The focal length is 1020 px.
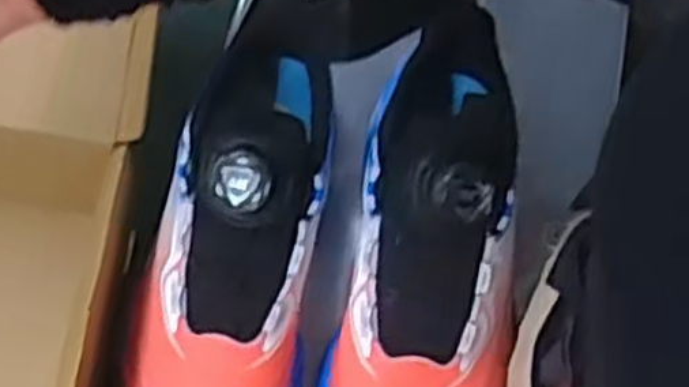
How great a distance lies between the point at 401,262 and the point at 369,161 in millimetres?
51

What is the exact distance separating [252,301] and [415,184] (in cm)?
9.6

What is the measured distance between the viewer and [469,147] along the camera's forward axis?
47.6cm

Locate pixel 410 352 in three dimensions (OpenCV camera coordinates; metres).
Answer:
(0.031, 0.075, 0.498)

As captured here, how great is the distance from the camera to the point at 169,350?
19.74 inches

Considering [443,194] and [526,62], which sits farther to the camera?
[526,62]

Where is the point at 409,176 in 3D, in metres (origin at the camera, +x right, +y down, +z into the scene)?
(0.030, -0.008, 0.484)

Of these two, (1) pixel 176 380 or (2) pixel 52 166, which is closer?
(1) pixel 176 380

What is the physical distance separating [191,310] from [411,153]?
5.15 inches

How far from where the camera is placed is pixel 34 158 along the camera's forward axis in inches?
23.28

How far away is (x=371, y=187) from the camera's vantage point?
0.492 metres

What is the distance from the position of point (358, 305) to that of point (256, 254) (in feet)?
0.180

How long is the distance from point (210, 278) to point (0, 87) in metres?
0.140

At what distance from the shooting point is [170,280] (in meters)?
0.500

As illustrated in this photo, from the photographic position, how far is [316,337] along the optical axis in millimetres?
588

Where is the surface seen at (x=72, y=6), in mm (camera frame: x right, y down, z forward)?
(-105, -72, 383)

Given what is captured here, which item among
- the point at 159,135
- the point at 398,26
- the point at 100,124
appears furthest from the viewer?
the point at 159,135

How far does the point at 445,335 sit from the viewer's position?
0.501 metres

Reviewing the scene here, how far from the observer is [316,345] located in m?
0.588

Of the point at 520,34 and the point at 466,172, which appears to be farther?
the point at 520,34

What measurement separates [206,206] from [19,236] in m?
0.172

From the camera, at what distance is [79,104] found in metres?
0.492

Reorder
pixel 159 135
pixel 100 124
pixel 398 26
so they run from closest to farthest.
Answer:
1. pixel 398 26
2. pixel 100 124
3. pixel 159 135
